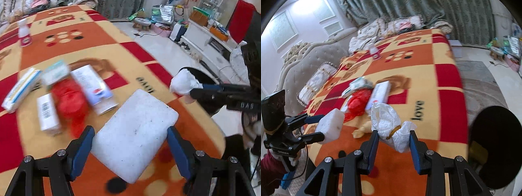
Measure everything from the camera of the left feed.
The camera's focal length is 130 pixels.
The white foam block near (134,133) is roughly 0.054 metres across.
The distance from the camera to the blanket near (96,31) is 0.443 metres.
